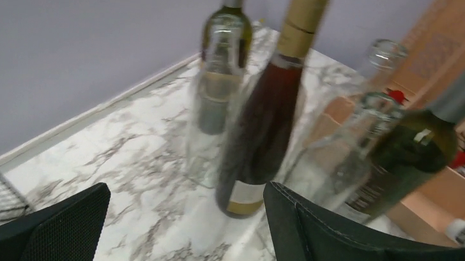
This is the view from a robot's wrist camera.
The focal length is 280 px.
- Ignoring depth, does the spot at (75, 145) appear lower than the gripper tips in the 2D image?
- No.
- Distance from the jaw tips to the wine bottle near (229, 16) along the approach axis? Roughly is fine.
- Around 18 centimeters.
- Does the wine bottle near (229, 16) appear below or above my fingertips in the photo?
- Above.
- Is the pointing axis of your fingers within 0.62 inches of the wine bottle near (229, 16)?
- No.
